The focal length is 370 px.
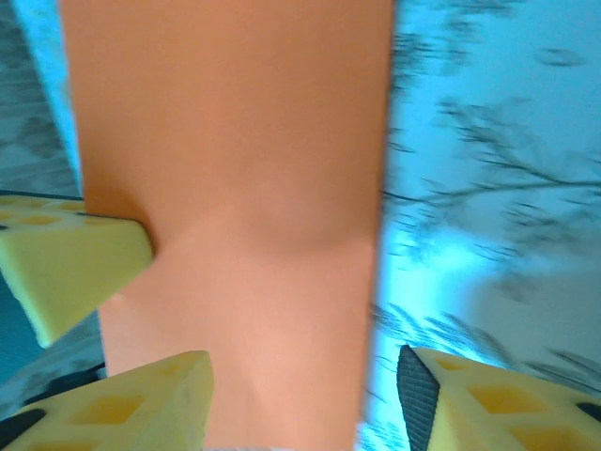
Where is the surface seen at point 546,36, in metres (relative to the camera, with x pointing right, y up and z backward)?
(0.043, 0.033, -0.064)

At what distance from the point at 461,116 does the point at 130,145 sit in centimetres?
9.3

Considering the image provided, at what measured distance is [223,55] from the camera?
0.097 meters

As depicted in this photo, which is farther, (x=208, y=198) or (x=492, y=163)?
(x=208, y=198)

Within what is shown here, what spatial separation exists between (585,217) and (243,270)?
89mm

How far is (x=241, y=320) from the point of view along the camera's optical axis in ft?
0.409

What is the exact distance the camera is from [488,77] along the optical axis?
2.86 inches

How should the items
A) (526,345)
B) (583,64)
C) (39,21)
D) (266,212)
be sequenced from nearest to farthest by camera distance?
(583,64), (526,345), (266,212), (39,21)

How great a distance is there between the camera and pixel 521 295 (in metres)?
0.082

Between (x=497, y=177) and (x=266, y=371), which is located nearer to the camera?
(x=497, y=177)

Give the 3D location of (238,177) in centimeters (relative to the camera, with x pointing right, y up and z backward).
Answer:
(-1.9, 1.4, -10.7)

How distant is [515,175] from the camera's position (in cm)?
7.5

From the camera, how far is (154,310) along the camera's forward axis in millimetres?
128

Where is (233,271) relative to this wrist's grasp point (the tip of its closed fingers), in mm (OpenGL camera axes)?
(-24, 21, -25)

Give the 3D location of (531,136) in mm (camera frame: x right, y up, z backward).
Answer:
(44, 17, -70)

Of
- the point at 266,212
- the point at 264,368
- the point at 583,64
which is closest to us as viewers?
the point at 583,64

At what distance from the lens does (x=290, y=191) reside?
106 millimetres

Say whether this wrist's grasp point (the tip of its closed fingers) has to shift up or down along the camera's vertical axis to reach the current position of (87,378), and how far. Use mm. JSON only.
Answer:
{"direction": "down", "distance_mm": 142}

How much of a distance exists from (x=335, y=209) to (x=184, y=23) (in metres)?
0.065

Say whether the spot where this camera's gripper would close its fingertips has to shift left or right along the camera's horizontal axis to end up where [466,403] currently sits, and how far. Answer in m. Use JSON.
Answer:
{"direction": "right", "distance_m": 0.027}

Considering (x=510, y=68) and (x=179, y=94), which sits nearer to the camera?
(x=510, y=68)

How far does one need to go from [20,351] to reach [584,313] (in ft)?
0.461

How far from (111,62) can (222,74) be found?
35 millimetres

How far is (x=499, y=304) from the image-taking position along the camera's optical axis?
0.087m

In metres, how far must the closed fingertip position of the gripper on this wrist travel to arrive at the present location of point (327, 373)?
0.043

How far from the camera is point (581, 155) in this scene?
2.57 inches
